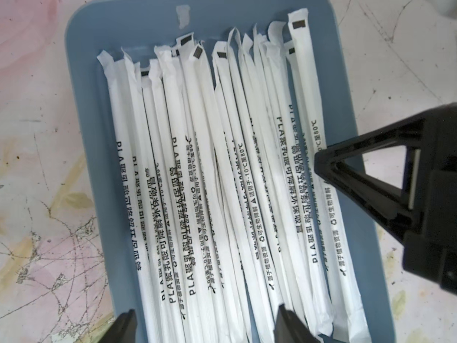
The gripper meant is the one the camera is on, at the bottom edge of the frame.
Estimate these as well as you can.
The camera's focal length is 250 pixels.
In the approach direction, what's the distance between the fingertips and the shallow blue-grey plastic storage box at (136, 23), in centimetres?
about 14.3 centimetres
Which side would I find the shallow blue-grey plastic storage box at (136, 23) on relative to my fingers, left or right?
left
